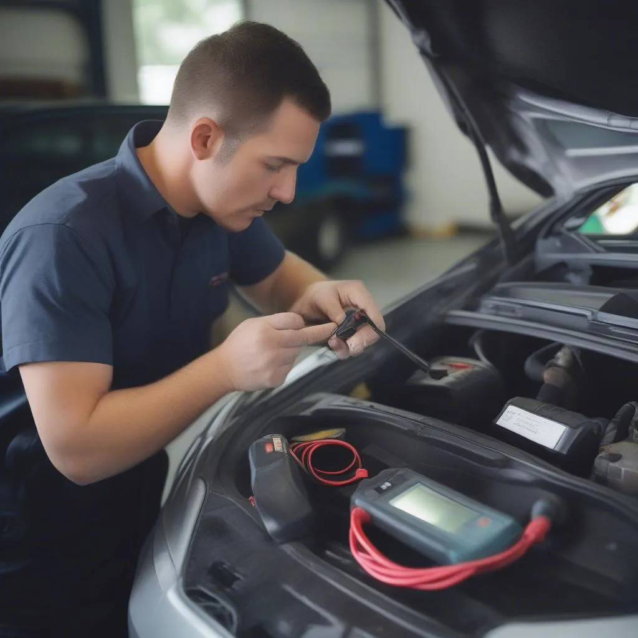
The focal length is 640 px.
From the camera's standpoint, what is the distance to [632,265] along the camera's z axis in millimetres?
1205

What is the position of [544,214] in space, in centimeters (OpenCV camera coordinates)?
(50, -23, 140)

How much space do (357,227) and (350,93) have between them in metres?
1.26

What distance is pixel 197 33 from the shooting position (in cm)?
393

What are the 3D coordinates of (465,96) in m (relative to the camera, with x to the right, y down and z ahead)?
(0.27, -0.41, 1.19)

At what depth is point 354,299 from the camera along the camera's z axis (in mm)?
1061

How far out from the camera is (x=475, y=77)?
3.77ft

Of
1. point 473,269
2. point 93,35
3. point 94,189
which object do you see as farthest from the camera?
point 93,35

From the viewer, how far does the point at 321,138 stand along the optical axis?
429cm

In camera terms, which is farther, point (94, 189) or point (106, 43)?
point (106, 43)

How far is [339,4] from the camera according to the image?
4.79 m

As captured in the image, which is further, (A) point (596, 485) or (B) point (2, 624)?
(B) point (2, 624)

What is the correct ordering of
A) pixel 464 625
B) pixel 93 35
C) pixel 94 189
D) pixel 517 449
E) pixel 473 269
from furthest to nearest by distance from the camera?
pixel 93 35
pixel 473 269
pixel 94 189
pixel 517 449
pixel 464 625

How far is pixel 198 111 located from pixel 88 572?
78cm

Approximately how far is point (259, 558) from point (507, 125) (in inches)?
38.8

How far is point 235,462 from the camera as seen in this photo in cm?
89

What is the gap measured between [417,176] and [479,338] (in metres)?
4.09

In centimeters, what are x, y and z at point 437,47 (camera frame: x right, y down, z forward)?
(20, -46, 108)

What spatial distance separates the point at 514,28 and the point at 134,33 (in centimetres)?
341

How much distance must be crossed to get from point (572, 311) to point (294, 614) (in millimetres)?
706

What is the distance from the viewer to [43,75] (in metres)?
3.52

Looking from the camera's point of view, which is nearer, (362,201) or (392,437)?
(392,437)

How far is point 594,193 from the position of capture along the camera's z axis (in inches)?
52.6
